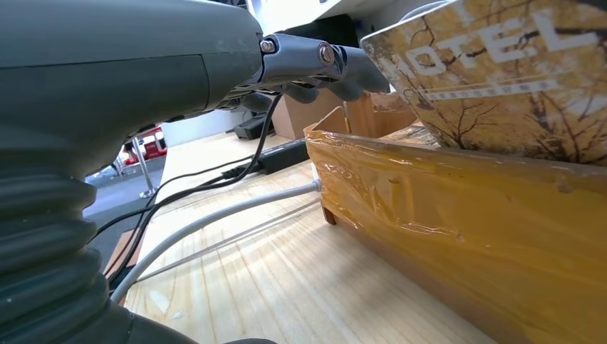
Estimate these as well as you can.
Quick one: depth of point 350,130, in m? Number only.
0.201
